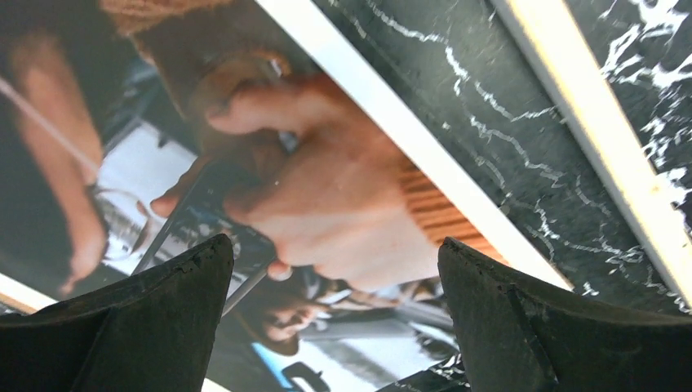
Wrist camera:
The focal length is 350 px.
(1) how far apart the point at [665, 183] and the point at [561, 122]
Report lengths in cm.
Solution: 7.7 centimeters or so.
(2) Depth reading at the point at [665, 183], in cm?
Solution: 19.6 centimeters.
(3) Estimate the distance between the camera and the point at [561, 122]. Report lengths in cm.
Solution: 17.9 centimeters from the camera.
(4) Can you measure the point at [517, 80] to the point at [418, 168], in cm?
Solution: It comes to 6.4 centimeters.
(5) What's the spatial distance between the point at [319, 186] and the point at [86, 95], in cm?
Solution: Somewhere around 12.7 centimeters.
